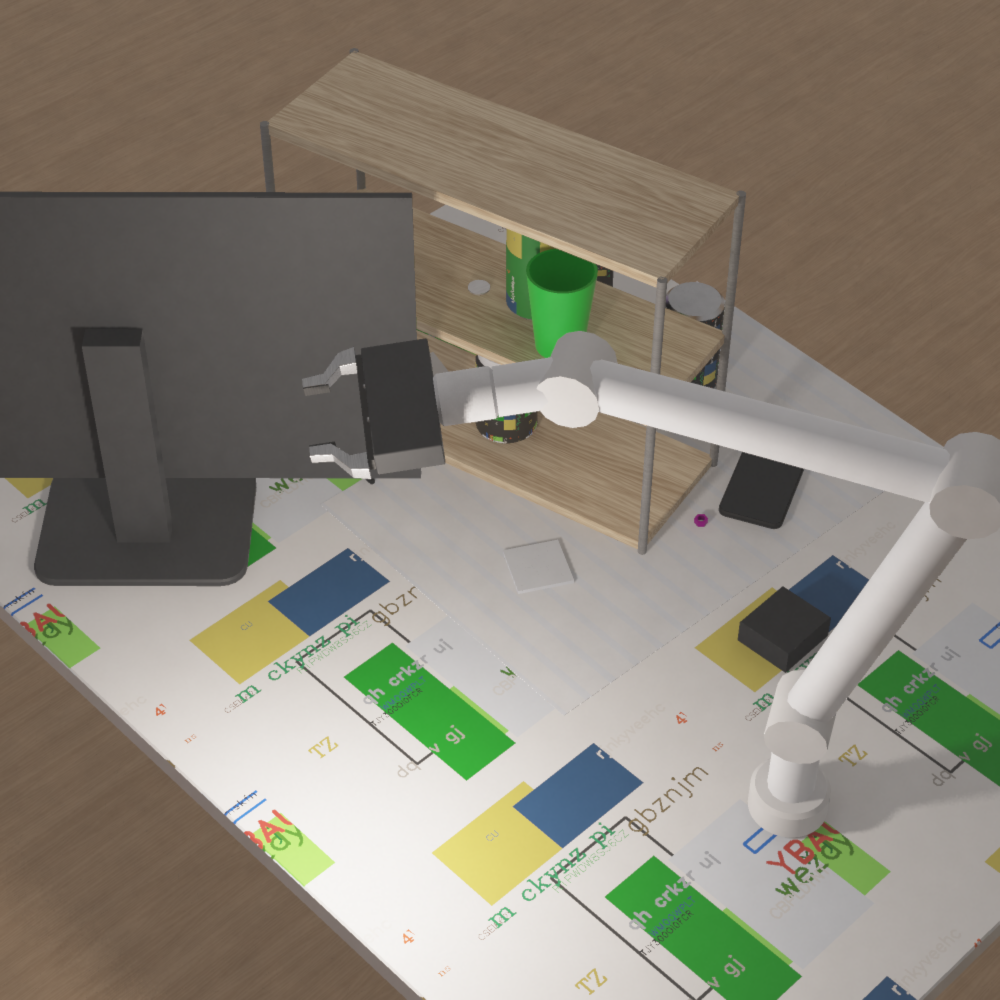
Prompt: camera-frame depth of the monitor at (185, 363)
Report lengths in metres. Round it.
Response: 2.1

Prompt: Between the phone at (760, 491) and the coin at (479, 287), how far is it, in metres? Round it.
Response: 0.4

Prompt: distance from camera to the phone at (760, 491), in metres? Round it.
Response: 2.3

